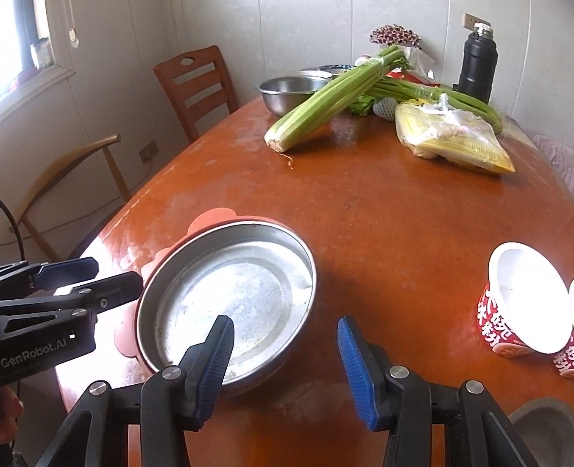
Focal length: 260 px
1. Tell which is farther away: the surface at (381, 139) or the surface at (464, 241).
The surface at (381, 139)
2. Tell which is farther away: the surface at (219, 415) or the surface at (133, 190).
The surface at (133, 190)
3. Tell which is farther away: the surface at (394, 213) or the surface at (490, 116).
The surface at (490, 116)
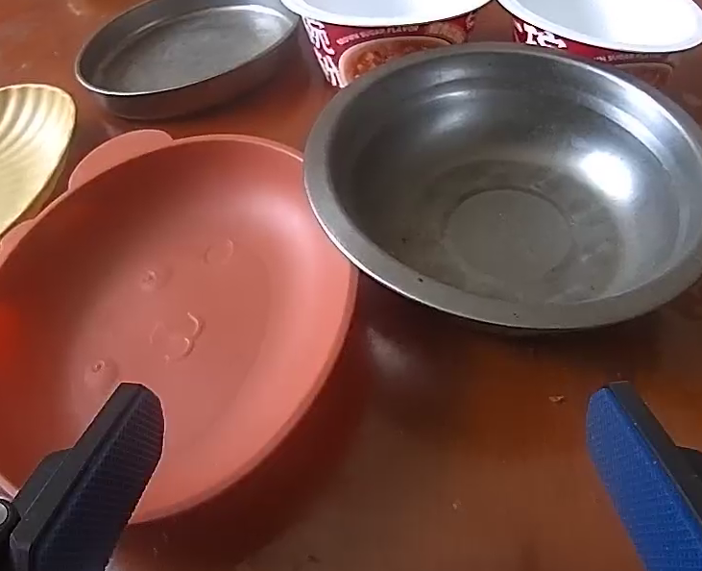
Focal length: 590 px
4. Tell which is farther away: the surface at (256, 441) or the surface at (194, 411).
The surface at (194, 411)
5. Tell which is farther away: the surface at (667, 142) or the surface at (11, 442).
The surface at (667, 142)
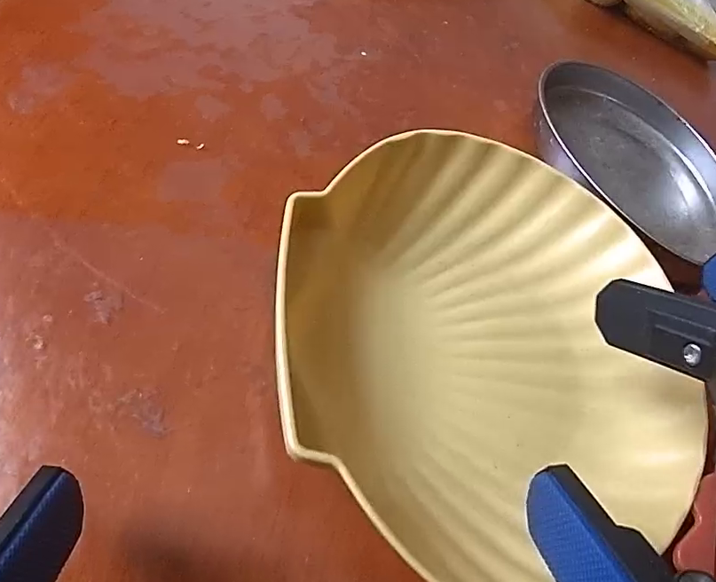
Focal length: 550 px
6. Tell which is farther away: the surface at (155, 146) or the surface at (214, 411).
The surface at (155, 146)
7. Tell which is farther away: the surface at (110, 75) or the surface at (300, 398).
The surface at (110, 75)
